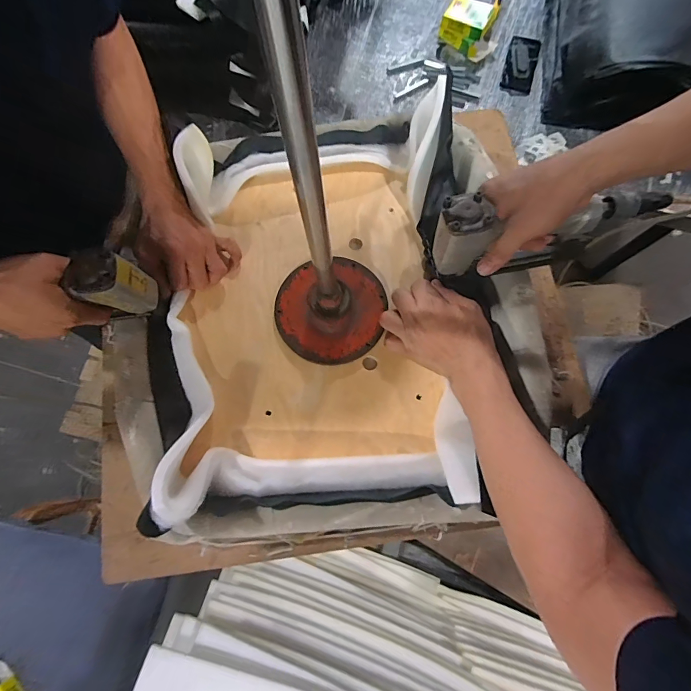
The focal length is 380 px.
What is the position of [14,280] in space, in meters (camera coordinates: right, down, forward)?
(-0.316, -0.062, 0.365)

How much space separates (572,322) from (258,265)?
121.1cm

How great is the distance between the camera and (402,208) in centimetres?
55.3

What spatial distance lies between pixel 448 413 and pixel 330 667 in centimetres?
49.5

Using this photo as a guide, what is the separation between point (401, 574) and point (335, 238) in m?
1.134

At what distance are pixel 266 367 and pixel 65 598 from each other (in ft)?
2.604

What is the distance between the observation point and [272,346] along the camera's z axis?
1.656 feet

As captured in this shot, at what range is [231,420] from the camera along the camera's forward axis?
0.488m

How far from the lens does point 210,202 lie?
53.0 centimetres

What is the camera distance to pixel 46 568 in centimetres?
84.4

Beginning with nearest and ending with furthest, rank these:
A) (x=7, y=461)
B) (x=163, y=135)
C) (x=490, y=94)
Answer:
(x=163, y=135) < (x=490, y=94) < (x=7, y=461)

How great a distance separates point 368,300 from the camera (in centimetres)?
50.8

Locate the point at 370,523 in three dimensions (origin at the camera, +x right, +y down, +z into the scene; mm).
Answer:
(29, 201, 433)

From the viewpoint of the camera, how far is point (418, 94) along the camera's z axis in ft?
3.297

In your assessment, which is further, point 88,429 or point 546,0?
point 88,429

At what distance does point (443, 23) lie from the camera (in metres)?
1.013

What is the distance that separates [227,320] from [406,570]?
3.681 ft

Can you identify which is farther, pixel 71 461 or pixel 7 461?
pixel 7 461

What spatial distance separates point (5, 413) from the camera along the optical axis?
1.550 meters

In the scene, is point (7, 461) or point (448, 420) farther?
point (7, 461)

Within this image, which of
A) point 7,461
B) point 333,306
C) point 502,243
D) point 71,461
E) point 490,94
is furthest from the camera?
point 7,461

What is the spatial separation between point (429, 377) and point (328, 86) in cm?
91.7

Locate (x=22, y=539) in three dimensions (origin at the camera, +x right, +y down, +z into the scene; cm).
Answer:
(-71.8, 43.2, 85.2)
